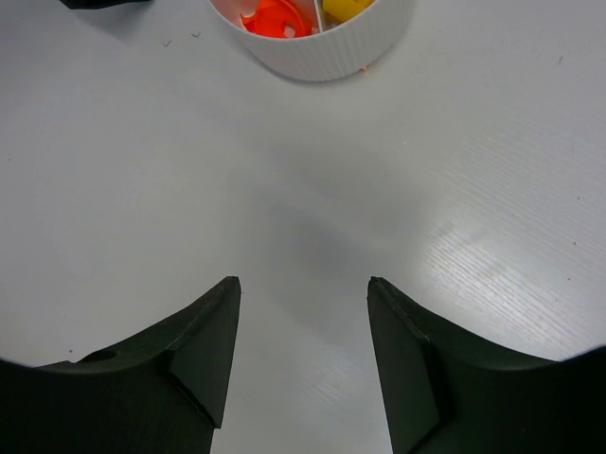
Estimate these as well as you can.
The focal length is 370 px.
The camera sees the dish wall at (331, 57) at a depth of 0.252 m.
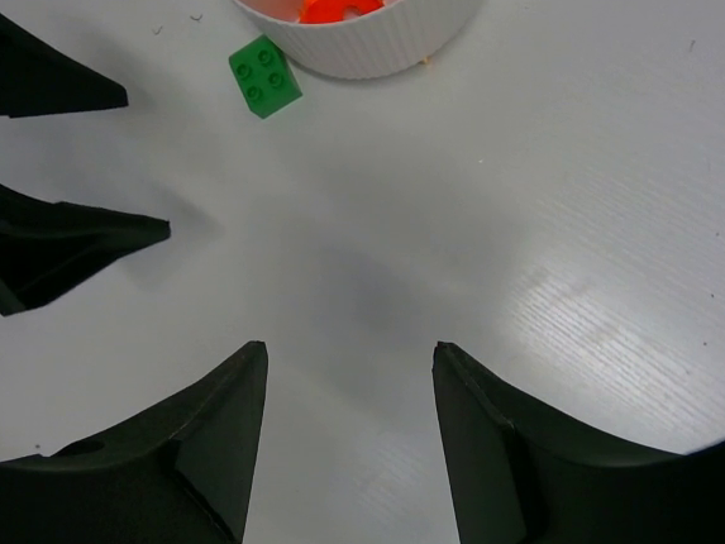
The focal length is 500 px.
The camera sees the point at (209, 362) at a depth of 0.340 m.
